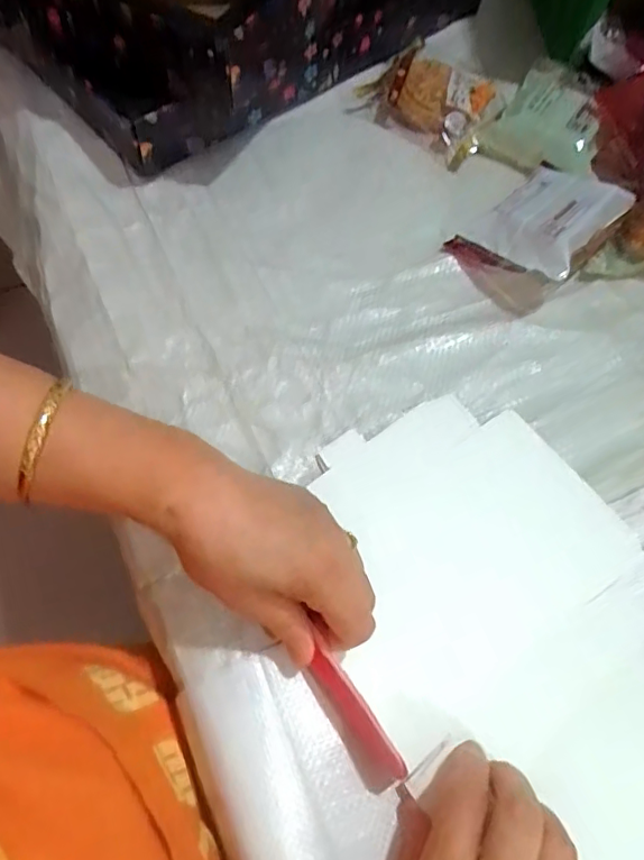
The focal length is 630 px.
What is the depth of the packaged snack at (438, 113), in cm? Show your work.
Opposite edges: (360, 85), (469, 155)
Actual size ≈ 12.1 cm
Size in pixels = √((469 - 360)² + (155 - 85)²) = 130 px
Depth = focal length × actual size / size in pixels = 630 × 12.1 / 130 = 58.6 cm
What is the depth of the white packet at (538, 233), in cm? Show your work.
Opposite edges: (480, 291), (605, 181)
Actual size ≈ 13.4 cm
Size in pixels = √((605 - 480)² + (291 - 181)²) = 167 px
Depth = focal length × actual size / size in pixels = 630 × 13.4 / 167 = 50.6 cm
